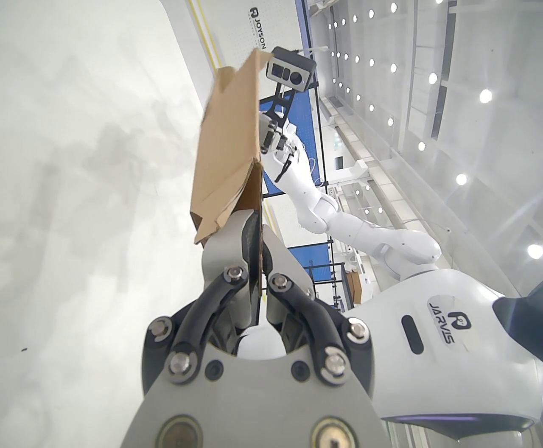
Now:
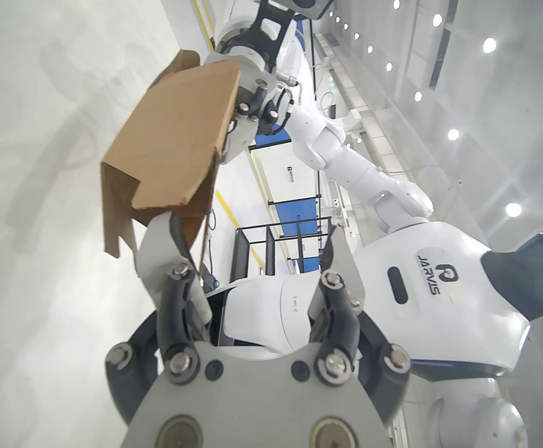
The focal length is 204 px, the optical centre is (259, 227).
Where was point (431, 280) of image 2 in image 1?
[444, 328]
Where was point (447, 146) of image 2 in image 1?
[457, 190]
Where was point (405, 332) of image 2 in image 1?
[423, 385]
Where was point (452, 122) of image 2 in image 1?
[458, 168]
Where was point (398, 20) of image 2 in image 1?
[396, 81]
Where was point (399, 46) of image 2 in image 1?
[398, 104]
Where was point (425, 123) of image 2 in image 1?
[431, 170]
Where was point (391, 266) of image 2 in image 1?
[405, 315]
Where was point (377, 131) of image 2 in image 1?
[385, 179]
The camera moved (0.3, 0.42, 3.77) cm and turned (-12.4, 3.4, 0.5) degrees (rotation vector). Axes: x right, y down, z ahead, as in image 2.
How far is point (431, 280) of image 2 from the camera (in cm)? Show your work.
Same point in image 1: (444, 328)
Lens distortion: too large to triangulate
Depth ≈ 32.9 cm
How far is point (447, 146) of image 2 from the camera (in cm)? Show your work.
Same point in image 1: (457, 190)
Lens distortion: too large to triangulate
Depth ≈ 367.1 cm
